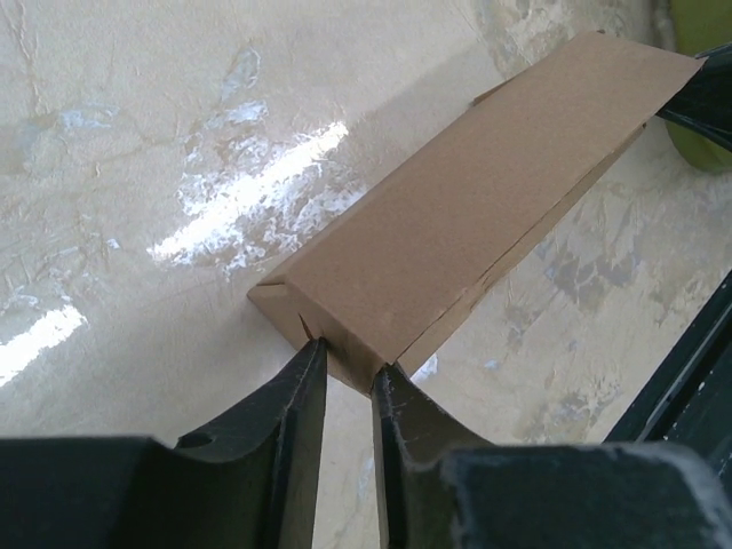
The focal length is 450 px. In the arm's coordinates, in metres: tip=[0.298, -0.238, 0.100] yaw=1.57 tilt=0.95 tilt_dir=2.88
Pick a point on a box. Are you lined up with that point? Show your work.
Box: at (382, 285)
Going straight down, the gripper lands at: (348, 351)
Error right in the picture ≈ 0.007 m
Error up in the picture ≈ 0.022 m
Picture right, in the arm's axes = (cos(yaw), sin(yaw)) = (cos(1.57), sin(1.57)) = (0.001, 1.000)
Picture up, in the arm's axes = (-sin(yaw), cos(yaw)) = (-1.000, 0.001)
Move = error right * picture right + error up * picture up = 0.007 * (0.001, 1.000) + 0.022 * (-1.000, 0.001) = (-0.022, 0.007) m
Target = tip + move = (0.298, -0.238) + (-0.022, 0.007) = (0.276, -0.231) m
Distance to move = sqrt((-0.022)^2 + 0.007^2) = 0.023 m
Lined up (within 0.02 m)? 0.023 >= 0.02, so no
